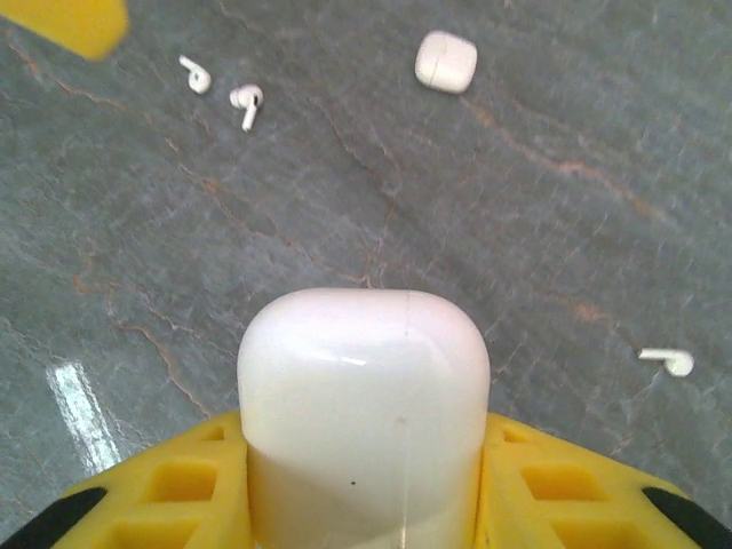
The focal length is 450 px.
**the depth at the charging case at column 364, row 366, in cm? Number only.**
7.0

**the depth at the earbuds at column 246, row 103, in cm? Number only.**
31.7

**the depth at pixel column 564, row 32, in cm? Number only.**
38.2

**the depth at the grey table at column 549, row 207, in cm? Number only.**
32.7

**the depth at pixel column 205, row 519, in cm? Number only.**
5.7

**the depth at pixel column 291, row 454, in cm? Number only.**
7.5

